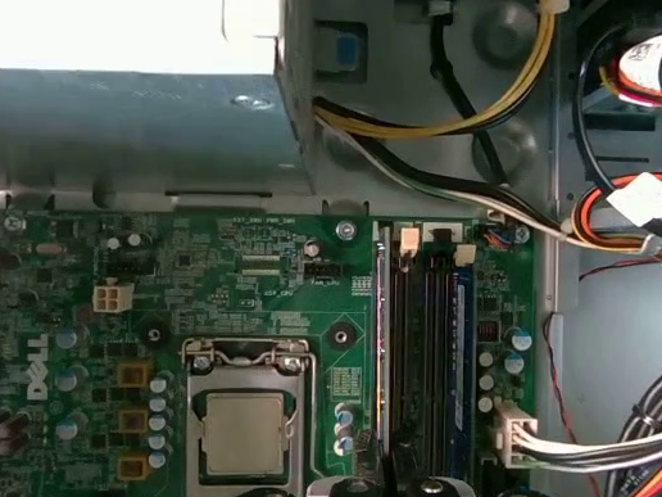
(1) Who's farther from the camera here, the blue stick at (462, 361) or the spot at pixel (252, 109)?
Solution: The blue stick at (462, 361)
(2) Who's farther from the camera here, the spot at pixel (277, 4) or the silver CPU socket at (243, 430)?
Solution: The silver CPU socket at (243, 430)
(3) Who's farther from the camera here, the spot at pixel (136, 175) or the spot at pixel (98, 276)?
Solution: The spot at pixel (98, 276)
